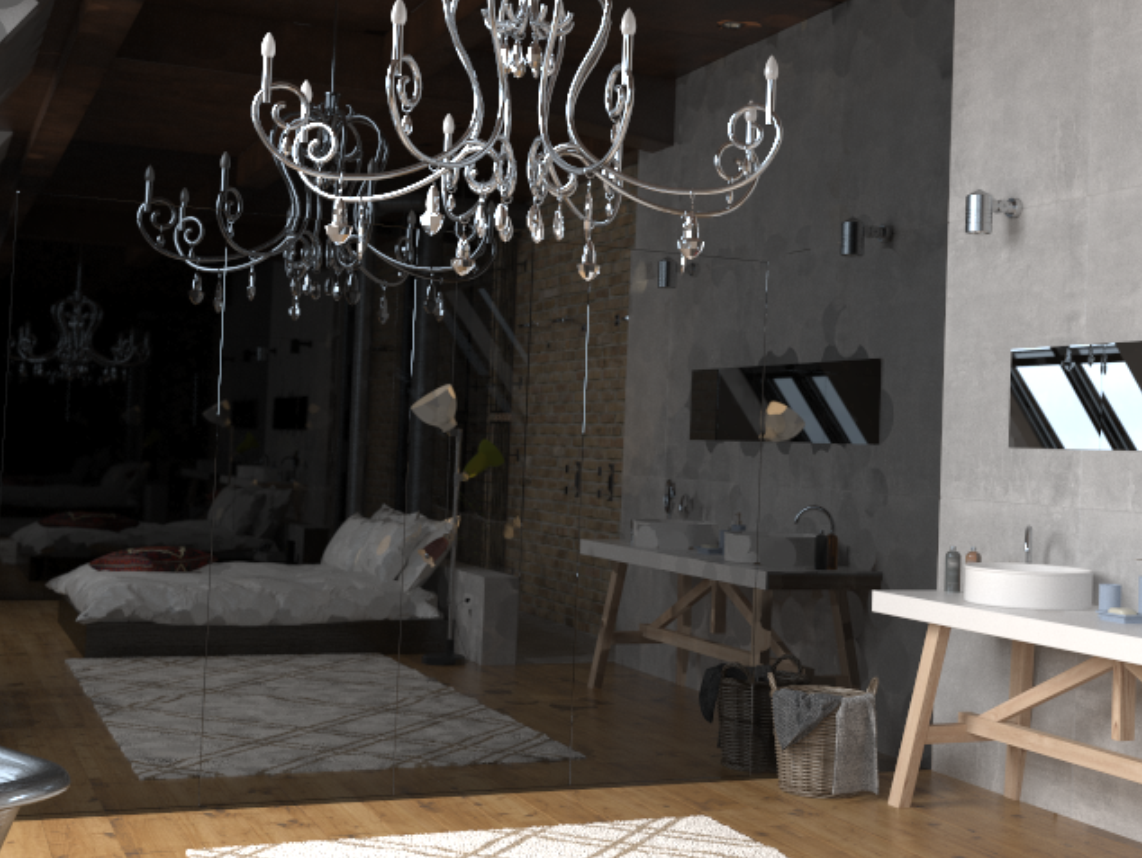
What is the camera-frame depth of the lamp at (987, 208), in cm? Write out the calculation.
Edge pixels: (965, 212), (1021, 212)
True size across the line of sight ≈ 21.7 cm
Size in pixels = 1021 - 965 = 56 px
Focal length ≈ 1600 px
Distance from the camera = focal length · true size / size in pixels = 1600 · 21.7 / 56 = 620.0 cm
